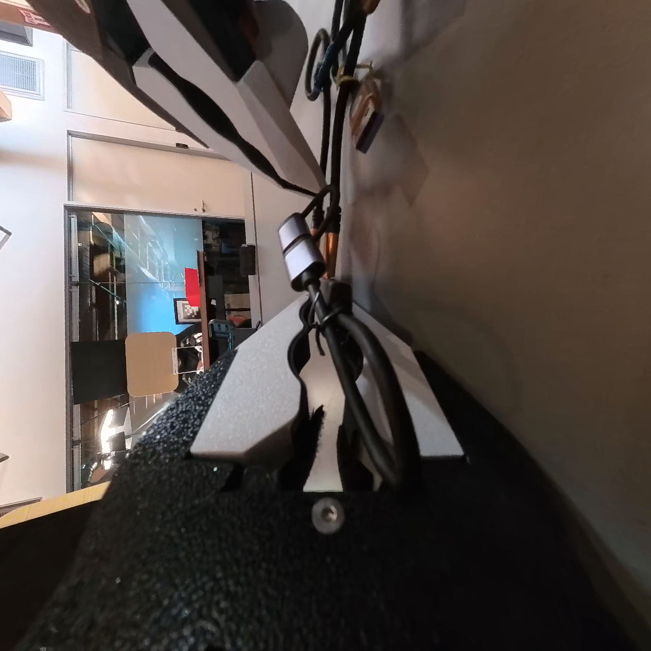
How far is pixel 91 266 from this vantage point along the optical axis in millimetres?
3335

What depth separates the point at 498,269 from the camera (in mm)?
73

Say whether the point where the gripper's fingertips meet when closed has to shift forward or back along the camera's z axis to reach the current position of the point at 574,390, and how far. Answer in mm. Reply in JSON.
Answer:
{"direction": "back", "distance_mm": 93}

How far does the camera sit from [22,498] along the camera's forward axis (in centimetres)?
281.8

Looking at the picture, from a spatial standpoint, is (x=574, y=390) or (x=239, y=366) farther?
(x=239, y=366)

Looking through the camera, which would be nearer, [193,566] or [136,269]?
[193,566]

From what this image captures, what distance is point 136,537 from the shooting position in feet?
0.163

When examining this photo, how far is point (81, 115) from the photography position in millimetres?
3414

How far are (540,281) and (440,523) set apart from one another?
0.057 m

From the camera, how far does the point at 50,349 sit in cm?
304.6

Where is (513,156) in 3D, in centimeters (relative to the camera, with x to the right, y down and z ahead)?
(4.7, -4.2, 6.8)

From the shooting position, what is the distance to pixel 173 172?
3.769 m

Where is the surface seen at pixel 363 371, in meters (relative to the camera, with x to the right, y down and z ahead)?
(0.012, 0.015, 0.087)

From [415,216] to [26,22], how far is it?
167.63 inches

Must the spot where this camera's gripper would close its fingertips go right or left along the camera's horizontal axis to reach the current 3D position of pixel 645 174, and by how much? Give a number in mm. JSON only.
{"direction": "right", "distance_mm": 56}

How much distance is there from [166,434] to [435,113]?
0.413 ft

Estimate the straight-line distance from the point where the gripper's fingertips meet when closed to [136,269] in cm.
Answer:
419.2

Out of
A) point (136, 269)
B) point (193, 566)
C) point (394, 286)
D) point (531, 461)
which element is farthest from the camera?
point (136, 269)

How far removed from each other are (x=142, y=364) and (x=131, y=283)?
259.0 cm

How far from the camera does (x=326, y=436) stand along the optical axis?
0.658 ft

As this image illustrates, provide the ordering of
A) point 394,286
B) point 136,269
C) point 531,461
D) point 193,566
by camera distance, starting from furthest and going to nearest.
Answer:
1. point 136,269
2. point 394,286
3. point 531,461
4. point 193,566

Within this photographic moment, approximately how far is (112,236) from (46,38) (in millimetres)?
2511

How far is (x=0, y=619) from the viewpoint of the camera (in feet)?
0.974

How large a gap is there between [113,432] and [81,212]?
3371 millimetres

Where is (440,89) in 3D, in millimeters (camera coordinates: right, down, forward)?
(37, -76, 88)

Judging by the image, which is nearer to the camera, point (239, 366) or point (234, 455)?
point (234, 455)

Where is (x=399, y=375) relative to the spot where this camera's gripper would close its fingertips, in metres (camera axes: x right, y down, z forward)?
(0.023, 0.031, -0.067)
